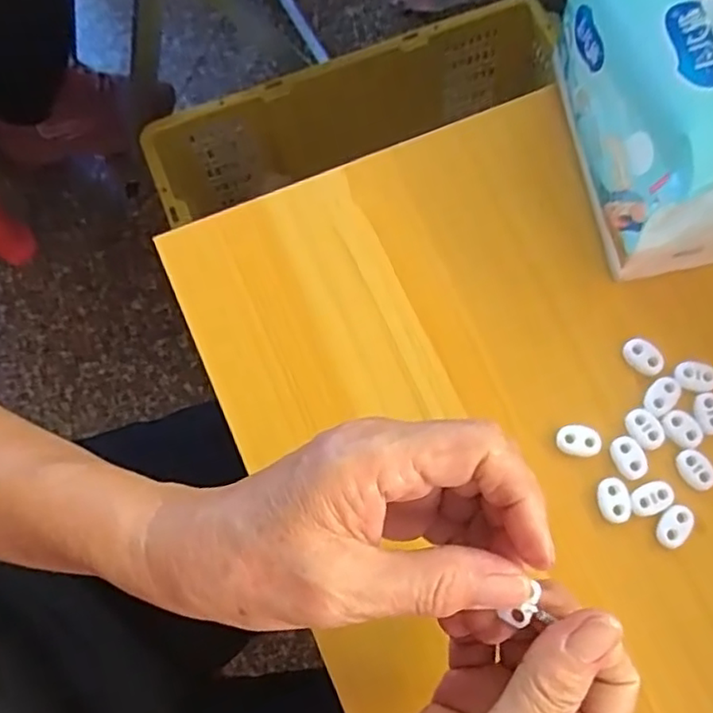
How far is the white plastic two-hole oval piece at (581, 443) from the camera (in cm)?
32.8
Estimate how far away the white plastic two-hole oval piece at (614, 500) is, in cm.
32.2
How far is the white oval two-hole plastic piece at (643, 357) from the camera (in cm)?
33.7
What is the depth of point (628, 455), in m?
0.324
